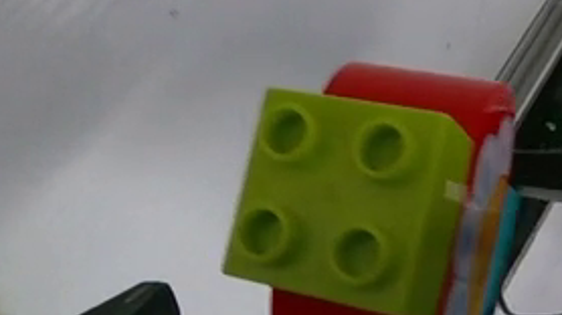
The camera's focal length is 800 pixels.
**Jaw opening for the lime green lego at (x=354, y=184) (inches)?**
1.3 inches

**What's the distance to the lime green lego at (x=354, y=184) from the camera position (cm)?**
12.3 centimeters

